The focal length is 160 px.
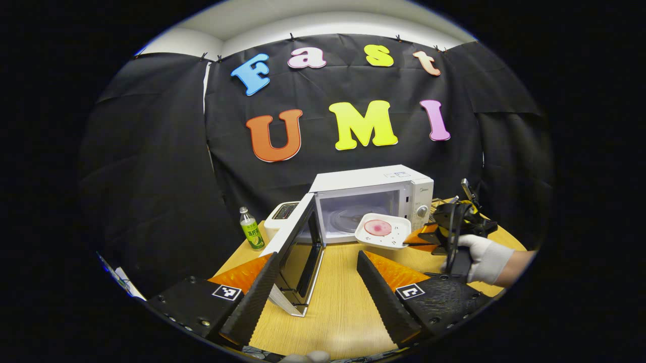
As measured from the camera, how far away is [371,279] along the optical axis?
104 millimetres

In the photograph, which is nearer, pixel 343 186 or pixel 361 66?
pixel 343 186

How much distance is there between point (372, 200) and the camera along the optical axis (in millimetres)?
665

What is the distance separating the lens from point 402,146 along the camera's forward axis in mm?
783

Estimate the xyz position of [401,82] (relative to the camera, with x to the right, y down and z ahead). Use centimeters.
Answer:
(47.0, -68.1, 68.1)

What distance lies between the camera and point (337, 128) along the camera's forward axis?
778mm

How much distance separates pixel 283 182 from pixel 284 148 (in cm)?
19.5

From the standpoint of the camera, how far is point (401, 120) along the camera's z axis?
750 mm

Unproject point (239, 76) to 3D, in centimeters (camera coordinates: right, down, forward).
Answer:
(-48.1, -70.8, 64.1)

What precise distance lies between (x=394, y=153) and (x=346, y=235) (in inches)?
22.00

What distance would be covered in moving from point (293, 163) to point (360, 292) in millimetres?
691

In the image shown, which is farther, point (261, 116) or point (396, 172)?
point (261, 116)

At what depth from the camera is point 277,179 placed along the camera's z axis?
79.9cm

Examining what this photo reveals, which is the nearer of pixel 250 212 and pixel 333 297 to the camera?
pixel 333 297

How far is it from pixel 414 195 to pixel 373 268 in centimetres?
42.3

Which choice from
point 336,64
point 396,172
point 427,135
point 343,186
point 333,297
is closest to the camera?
point 333,297

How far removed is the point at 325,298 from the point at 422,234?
29.6 centimetres

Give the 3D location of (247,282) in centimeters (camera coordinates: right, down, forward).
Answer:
(-5.3, 7.8, 8.5)

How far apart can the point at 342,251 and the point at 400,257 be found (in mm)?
201

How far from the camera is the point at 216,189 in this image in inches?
28.52

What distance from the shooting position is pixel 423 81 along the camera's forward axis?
0.647 m

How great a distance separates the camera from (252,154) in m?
0.757

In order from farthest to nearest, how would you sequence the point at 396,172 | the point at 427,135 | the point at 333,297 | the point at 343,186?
the point at 427,135, the point at 396,172, the point at 343,186, the point at 333,297
